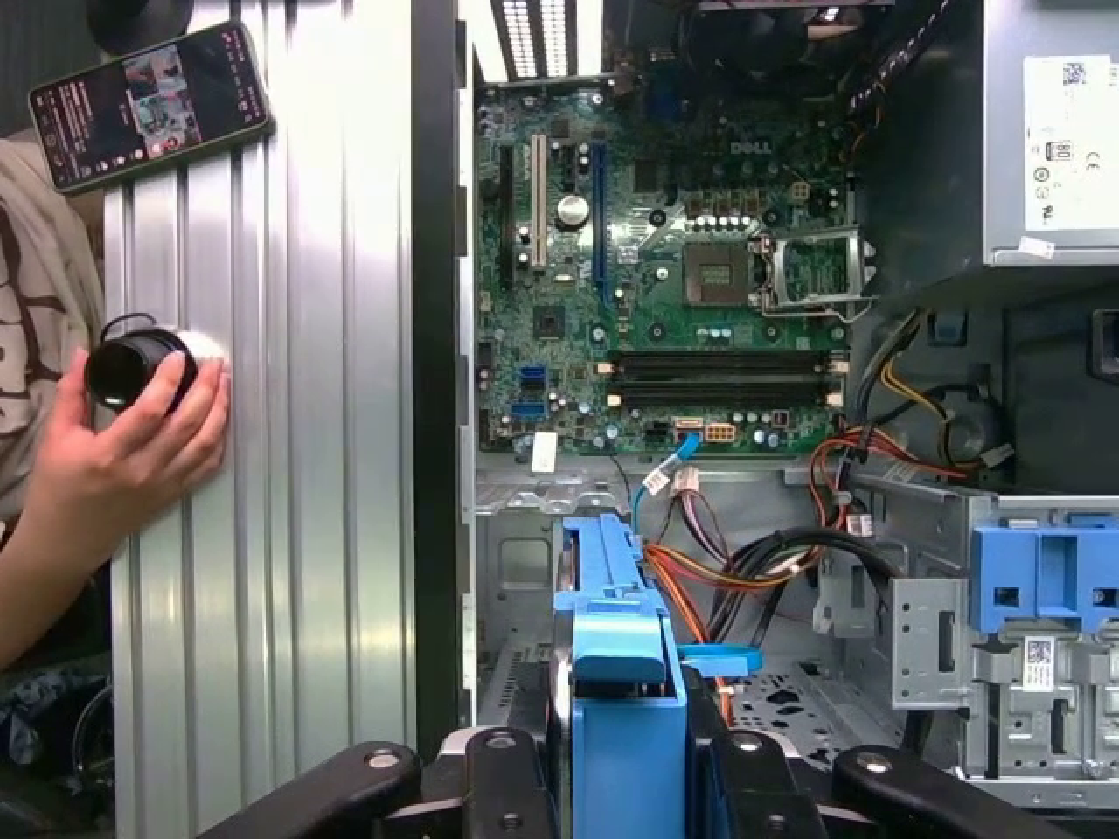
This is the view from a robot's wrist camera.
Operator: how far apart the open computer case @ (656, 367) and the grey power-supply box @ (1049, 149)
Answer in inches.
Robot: 9.1 inches
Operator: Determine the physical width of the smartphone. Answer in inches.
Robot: 3.1 inches
